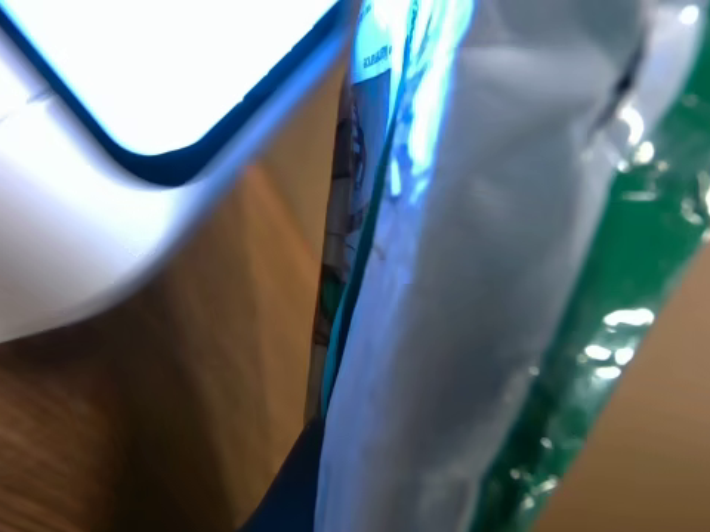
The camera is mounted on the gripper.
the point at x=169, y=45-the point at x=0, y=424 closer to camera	point at x=169, y=45
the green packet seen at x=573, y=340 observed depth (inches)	2.3
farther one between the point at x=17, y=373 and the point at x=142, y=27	point at x=17, y=373
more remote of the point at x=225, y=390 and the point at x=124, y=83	point at x=225, y=390
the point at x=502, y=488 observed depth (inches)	2.4
